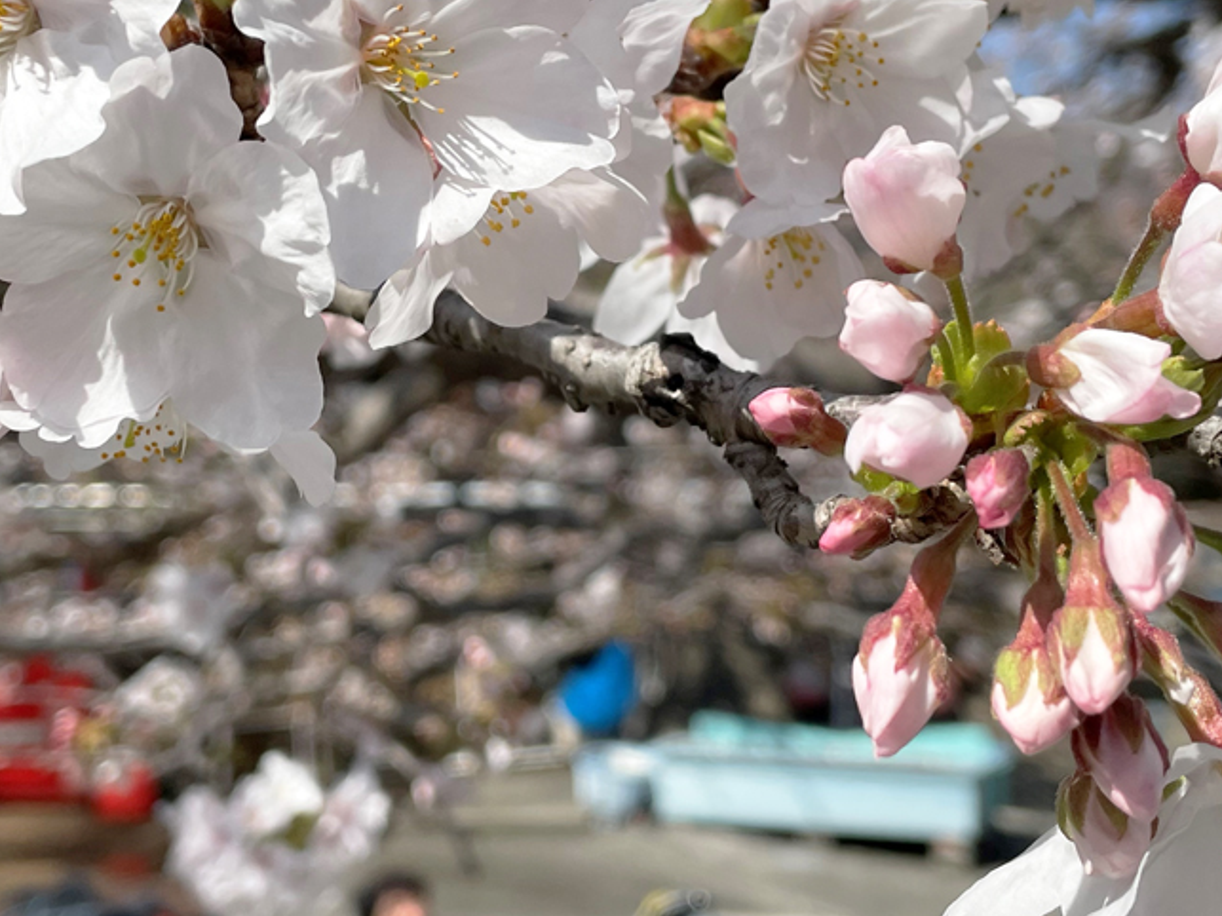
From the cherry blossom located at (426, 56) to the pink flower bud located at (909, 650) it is 8 centimetres.
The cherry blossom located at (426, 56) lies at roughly 15 centimetres from the camera.
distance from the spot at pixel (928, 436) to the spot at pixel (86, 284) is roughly 8 centimetres
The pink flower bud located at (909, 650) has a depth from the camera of 15 centimetres.
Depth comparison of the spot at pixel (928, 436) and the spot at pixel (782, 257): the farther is the spot at pixel (782, 257).
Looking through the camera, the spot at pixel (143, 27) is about 14 centimetres away.
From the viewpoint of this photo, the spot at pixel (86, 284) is 15 centimetres away.
